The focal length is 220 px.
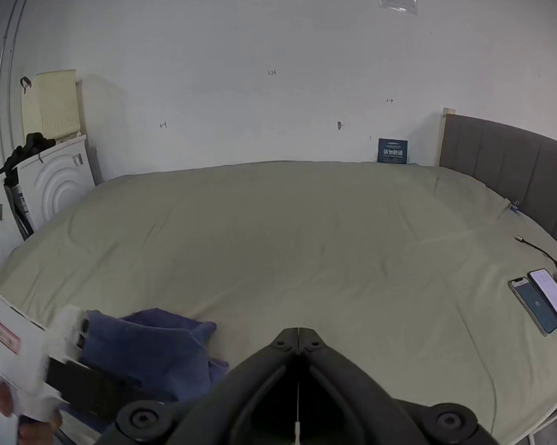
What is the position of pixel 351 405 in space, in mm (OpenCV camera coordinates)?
(20, 54, 48)

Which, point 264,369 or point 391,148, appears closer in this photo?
point 264,369

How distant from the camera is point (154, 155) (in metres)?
1.19

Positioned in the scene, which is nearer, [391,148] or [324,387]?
[324,387]

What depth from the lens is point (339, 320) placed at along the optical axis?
0.27 m

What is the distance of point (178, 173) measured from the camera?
107.2 cm

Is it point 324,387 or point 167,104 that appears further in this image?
point 167,104

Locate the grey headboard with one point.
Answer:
(554, 193)

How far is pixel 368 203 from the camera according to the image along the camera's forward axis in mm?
570

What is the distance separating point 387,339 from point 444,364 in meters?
0.09

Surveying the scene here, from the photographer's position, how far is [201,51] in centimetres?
90.7

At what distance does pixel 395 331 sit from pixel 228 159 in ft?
3.73

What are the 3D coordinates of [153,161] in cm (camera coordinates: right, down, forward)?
(-77.5, -37.9, 120.6)

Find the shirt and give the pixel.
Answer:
(152, 342)

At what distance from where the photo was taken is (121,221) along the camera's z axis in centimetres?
58.4

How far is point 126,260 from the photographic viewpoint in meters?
0.41

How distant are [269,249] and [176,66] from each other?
3.875ft

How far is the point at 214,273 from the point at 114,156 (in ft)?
4.61

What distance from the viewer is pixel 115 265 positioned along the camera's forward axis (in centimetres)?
39.7
